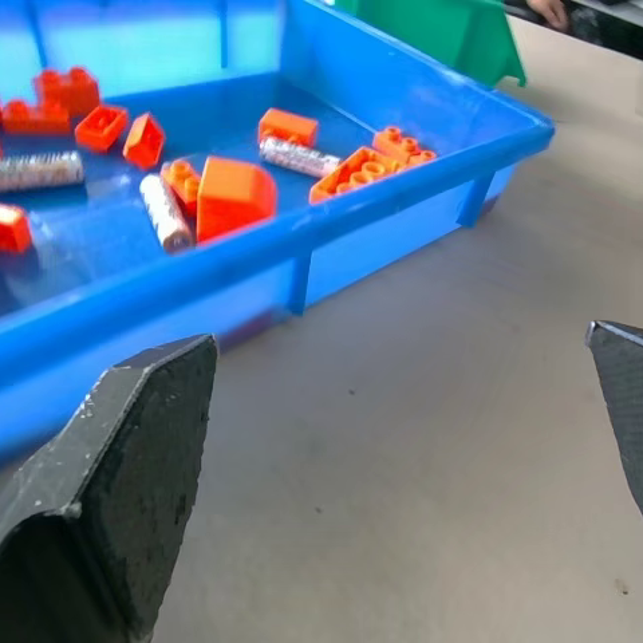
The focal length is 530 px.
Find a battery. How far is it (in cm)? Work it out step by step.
Position in the image: (59, 168)
Opposite edges: (22, 155), (25, 189)
Apparent size = sqrt((25 - 22)^2 + (189 - 155)^2) = 34 px
Actual size: about 1.5 cm
Distance from the camera = focal length * actual size / apparent size = 530 * 1.5 / 34 = 23.4 cm
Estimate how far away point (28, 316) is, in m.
0.119
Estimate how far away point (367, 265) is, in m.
0.237
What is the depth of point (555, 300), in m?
0.261
